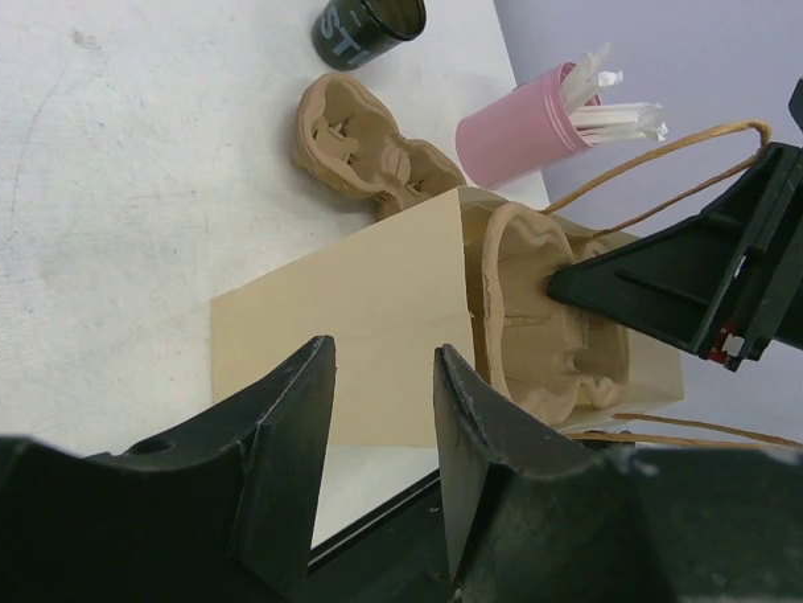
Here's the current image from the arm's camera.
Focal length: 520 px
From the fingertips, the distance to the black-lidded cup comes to 17 inches.
